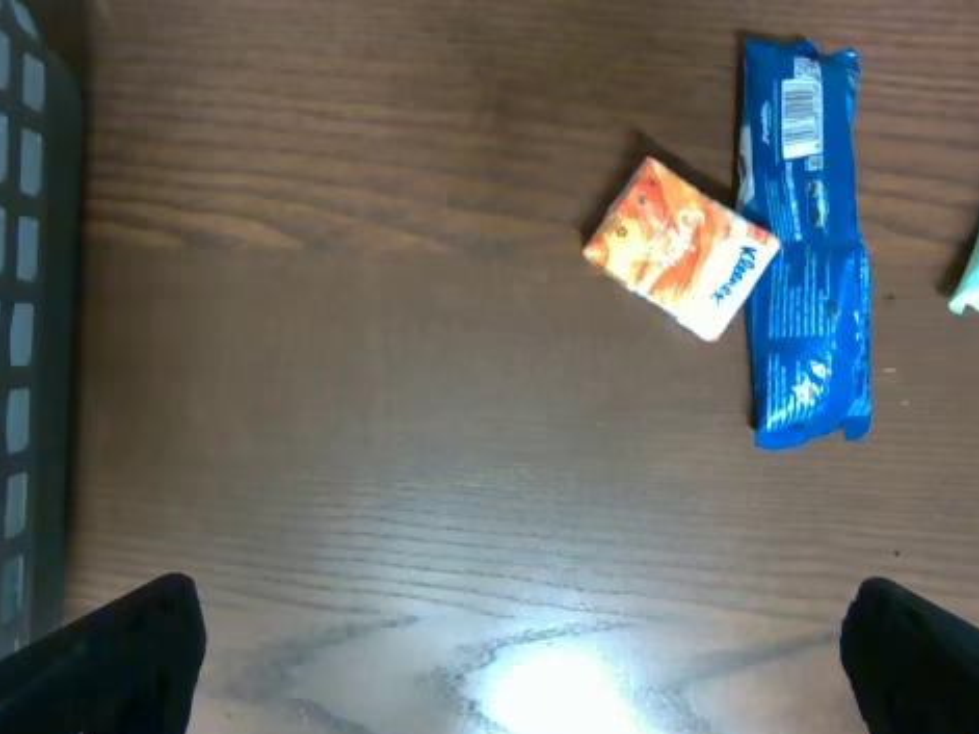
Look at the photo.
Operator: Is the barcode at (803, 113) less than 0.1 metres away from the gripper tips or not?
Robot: No
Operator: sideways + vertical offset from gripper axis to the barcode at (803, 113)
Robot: 0.126 metres right / 0.046 metres up
